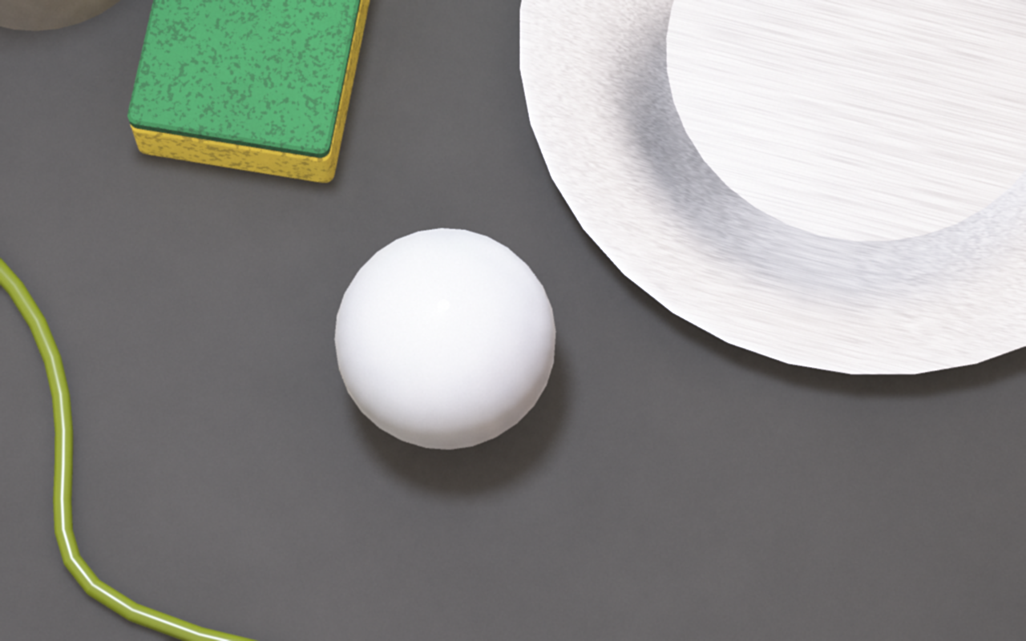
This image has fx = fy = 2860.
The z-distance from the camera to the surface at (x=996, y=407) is 89.4 centimetres.
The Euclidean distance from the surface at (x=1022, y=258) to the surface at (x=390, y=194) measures 20.1 centimetres.
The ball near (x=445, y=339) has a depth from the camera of 83.1 centimetres.
